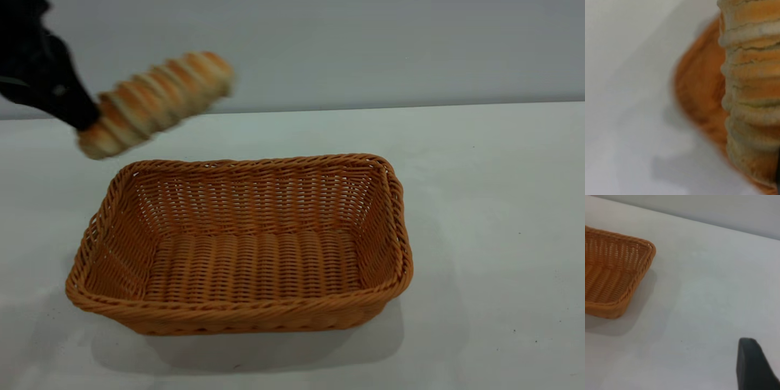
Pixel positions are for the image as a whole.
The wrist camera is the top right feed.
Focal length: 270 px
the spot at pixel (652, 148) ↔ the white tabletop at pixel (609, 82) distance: 10.0 cm
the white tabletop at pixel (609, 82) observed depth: 35.1 cm
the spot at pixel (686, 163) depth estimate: 33.1 cm
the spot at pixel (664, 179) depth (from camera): 33.2 cm
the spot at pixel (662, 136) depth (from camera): 33.6 cm
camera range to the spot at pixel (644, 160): 33.6 cm
